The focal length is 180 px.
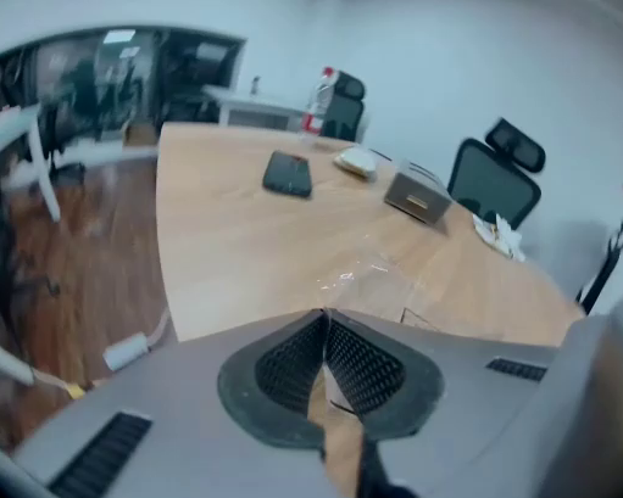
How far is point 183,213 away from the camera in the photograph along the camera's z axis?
0.579 feet

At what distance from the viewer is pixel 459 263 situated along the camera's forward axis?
0.254m

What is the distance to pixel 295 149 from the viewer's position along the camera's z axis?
42.7cm

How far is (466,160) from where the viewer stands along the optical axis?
62.7 cm

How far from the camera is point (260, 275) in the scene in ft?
0.516

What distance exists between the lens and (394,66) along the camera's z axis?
39.76 inches

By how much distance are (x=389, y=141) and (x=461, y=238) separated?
4.553 ft

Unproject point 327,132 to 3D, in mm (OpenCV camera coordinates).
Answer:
(116, -887, 1222)

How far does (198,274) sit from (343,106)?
157.1 cm

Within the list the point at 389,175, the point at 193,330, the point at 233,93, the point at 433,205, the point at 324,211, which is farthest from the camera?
the point at 233,93

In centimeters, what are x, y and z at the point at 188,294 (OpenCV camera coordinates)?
(-9.3, 3.6, 12.7)

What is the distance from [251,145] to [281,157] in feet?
0.349

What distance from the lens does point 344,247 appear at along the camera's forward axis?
212 millimetres

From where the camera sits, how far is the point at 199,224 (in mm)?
174

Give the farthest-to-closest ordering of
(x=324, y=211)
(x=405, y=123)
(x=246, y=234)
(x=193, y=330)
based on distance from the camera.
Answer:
(x=405, y=123), (x=324, y=211), (x=246, y=234), (x=193, y=330)

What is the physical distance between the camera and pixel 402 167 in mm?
339

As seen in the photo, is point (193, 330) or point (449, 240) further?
point (449, 240)

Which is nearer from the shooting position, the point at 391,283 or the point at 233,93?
the point at 391,283

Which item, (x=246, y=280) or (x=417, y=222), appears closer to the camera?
(x=246, y=280)

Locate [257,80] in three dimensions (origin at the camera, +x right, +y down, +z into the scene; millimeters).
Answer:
(-663, -1940, 1589)

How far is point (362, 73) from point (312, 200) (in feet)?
6.135

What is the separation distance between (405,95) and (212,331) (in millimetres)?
1805

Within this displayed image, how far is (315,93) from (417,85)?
4.245 ft
